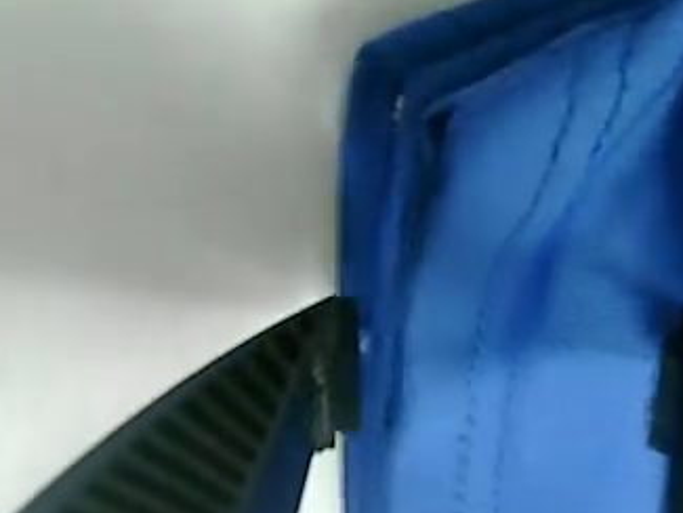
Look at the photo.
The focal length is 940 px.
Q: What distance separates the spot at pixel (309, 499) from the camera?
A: Its depth is about 5.7 inches.
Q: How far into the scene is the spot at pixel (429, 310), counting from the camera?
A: Roughly 4.9 inches.
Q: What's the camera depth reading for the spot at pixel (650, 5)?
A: Approximately 4.3 inches.
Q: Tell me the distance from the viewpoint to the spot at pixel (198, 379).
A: I'd estimate 4.4 inches.
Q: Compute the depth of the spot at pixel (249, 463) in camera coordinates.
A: About 4.0 inches.
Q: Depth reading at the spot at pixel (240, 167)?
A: 4.9 inches.
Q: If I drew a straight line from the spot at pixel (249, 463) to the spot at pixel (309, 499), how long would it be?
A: They're about 1.8 inches apart.
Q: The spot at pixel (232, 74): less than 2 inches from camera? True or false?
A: false
